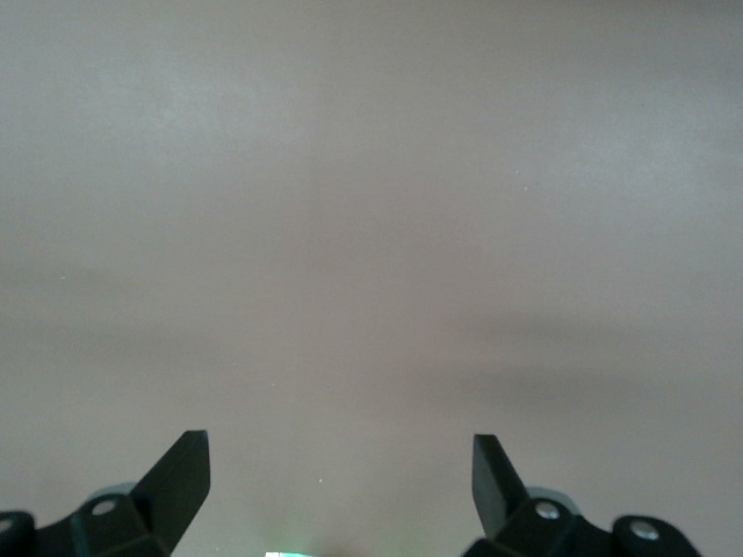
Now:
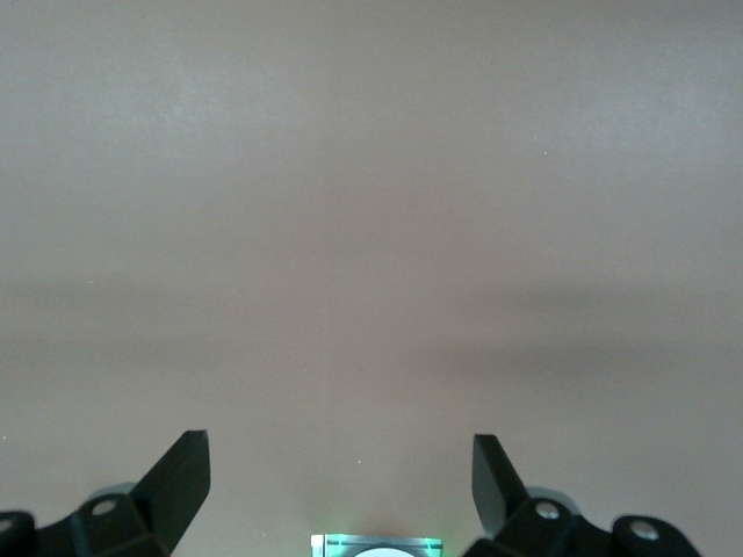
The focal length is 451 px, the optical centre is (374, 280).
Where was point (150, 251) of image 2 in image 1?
[127, 252]
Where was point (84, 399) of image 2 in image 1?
[44, 396]
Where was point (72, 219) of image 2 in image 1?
[51, 214]
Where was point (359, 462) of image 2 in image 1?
[320, 480]
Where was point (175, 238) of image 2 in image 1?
[154, 241]
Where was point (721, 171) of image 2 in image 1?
[692, 220]
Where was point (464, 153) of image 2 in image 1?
[447, 182]
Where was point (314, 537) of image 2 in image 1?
[268, 554]
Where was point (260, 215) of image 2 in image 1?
[241, 225]
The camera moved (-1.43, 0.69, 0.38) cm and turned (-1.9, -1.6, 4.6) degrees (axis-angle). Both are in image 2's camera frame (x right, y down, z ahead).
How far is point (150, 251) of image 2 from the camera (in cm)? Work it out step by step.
Match in image 1: (127, 252)
Lens distortion: small
With the camera's turn undone = (127, 252) rotated by (1.9, 1.6, -4.6) degrees = (141, 257)
Disparity in x = 141 - 150 = -9 px, too small to triangulate
Depth ~ 57.3 cm
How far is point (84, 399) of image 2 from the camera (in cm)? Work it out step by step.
Match in image 1: (44, 396)
Lens distortion: small
With the camera's turn undone = (44, 396) rotated by (1.9, 1.6, -4.6) degrees = (75, 403)
Disparity in x = 75 - 84 = -9 px, too small to triangulate
Depth ~ 61.9 cm
